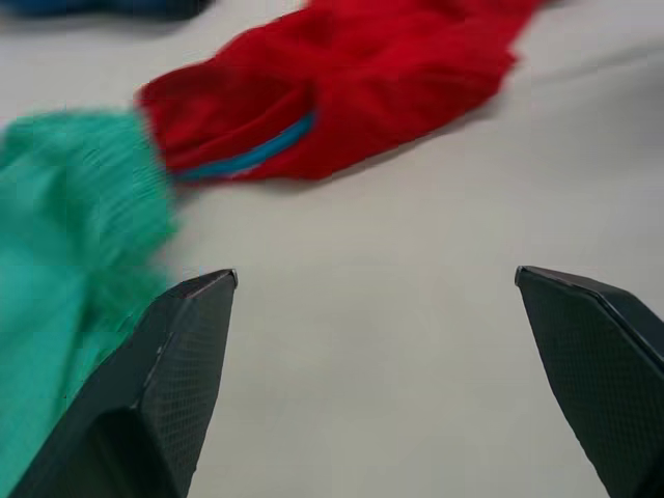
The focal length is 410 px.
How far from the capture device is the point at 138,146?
0.188 meters

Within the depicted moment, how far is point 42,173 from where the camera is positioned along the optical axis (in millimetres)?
183

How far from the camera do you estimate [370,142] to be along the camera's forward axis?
0.807ft

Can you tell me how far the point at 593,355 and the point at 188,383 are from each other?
71mm

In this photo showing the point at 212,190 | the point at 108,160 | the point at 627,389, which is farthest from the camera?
the point at 212,190

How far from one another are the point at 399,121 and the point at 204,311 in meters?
0.207

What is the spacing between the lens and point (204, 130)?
24.7cm

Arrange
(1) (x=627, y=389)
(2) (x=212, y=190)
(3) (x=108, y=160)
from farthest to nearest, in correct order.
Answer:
(2) (x=212, y=190)
(3) (x=108, y=160)
(1) (x=627, y=389)

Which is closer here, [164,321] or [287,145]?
[164,321]

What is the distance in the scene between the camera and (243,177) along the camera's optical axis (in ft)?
0.826

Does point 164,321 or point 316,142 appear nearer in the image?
point 164,321

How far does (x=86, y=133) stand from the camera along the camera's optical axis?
7.26 inches

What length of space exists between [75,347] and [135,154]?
0.088m

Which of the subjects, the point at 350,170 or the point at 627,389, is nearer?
the point at 627,389

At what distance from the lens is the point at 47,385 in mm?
154

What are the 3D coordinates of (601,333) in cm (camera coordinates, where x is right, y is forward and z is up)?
(4.6, 6.9, -1.5)

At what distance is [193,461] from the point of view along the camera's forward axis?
0.230 ft

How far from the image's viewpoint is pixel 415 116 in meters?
0.256

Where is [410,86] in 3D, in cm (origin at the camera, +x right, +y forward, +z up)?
(4.9, 25.9, 10.3)

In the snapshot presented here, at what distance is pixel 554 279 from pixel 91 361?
168 millimetres

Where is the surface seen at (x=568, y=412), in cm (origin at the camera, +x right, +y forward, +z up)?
(4.7, 8.0, -3.3)
